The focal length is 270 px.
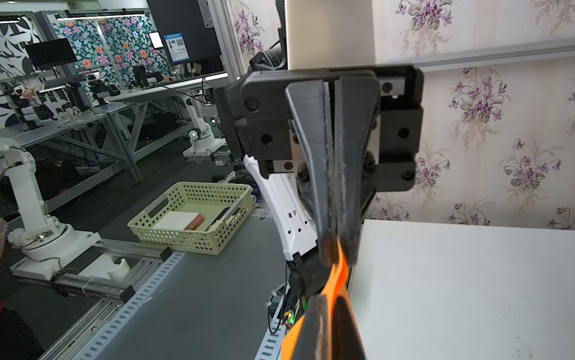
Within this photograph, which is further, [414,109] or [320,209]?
[414,109]

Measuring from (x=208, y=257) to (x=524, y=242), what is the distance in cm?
77.7

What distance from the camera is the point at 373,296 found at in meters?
0.569

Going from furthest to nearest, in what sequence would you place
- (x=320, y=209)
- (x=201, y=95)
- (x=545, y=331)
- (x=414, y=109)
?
(x=201, y=95)
(x=545, y=331)
(x=414, y=109)
(x=320, y=209)

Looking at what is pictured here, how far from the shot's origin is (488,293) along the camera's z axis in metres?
0.506

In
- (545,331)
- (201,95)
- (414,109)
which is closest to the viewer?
(414,109)

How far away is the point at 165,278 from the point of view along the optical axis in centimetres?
76.1

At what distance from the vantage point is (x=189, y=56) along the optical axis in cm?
80.1

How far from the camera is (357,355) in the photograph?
0.070 metres

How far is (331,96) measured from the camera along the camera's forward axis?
4.98 inches

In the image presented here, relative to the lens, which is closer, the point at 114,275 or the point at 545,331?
the point at 545,331

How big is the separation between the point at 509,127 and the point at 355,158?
675 millimetres

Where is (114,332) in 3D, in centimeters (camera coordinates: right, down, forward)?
(-36.0, 29.7, 66.1)

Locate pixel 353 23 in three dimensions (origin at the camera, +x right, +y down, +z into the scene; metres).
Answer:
(0.036, -0.078, 0.136)

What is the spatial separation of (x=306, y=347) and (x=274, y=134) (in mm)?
109

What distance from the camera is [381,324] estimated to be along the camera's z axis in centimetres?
51.7

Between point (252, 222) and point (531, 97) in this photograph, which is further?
point (252, 222)

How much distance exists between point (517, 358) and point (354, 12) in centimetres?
55.3

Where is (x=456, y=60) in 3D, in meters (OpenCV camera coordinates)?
(0.357, -0.235, 0.519)

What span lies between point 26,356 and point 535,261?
113.0 cm

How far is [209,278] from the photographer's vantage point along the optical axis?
0.722 metres

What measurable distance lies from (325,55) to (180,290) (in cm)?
69.8

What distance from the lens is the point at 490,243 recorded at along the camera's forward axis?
59.4cm
